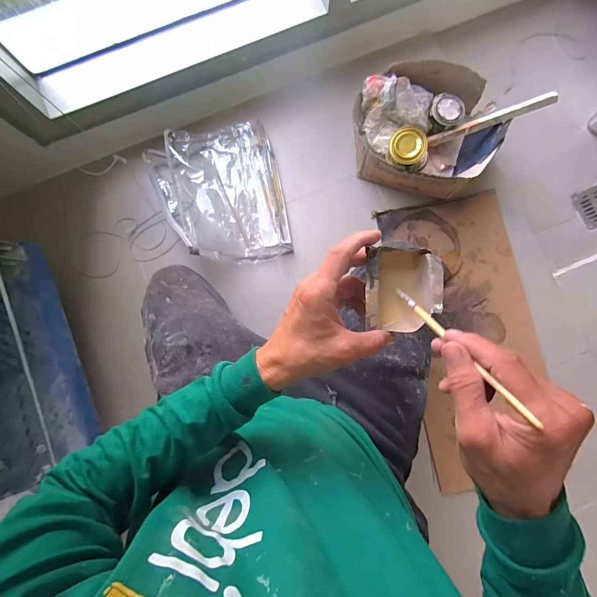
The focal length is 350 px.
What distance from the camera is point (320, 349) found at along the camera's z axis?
294 mm

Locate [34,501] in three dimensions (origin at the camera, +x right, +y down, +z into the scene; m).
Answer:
(-0.205, 0.157, 0.269)

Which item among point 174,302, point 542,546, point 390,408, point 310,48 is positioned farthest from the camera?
point 310,48

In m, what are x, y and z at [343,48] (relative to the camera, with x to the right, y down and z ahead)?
(0.102, -0.561, 0.776)

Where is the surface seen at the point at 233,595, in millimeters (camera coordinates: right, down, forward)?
(-40, 182, 212)

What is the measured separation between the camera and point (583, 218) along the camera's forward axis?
882mm

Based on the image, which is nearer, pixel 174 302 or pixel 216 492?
pixel 216 492

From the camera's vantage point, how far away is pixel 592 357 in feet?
2.68

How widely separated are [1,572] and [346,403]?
39.3cm

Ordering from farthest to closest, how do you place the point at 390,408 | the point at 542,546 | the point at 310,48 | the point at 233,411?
the point at 310,48 > the point at 390,408 > the point at 233,411 > the point at 542,546

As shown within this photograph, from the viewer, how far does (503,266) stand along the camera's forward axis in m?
0.83

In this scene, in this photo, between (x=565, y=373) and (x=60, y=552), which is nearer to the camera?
(x=60, y=552)

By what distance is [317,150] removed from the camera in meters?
0.90

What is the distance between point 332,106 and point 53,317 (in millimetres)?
778

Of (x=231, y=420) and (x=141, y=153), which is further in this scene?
(x=141, y=153)

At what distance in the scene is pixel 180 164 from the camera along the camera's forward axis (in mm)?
810

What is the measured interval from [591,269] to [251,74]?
3.036 feet

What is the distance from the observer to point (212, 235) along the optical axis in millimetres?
787

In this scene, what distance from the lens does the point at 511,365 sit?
22.2 cm

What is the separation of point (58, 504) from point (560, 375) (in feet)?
3.15

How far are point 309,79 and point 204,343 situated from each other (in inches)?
26.18

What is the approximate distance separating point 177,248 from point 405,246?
0.52 metres

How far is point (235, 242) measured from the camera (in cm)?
82.2
